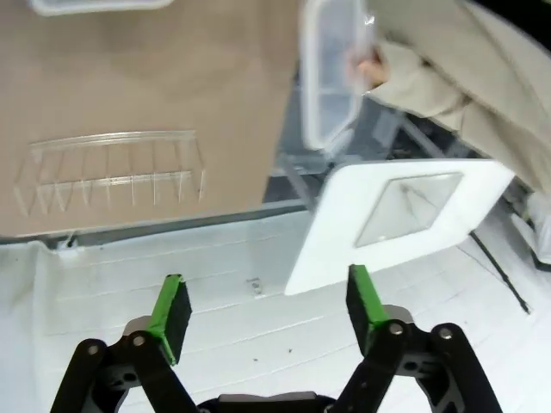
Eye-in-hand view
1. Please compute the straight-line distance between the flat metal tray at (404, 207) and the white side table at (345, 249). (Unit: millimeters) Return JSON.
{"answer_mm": 243}
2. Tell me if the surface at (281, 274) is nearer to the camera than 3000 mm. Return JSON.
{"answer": true}
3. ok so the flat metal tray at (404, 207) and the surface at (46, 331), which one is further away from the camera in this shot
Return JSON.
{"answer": "surface at (46, 331)"}
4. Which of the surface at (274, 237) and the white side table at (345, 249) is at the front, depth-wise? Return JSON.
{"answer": "white side table at (345, 249)"}
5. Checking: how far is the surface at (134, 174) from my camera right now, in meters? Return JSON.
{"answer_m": 0.521}
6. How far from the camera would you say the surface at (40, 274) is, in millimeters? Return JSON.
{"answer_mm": 1361}
